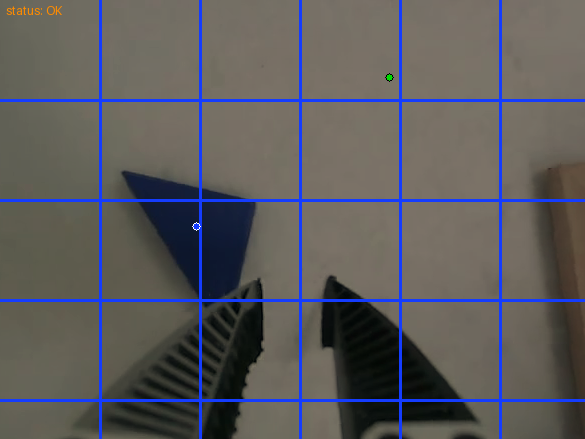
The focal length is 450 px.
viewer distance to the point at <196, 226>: 0.149 m.
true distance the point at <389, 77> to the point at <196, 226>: 0.086 m.
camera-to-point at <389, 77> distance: 0.162 m.
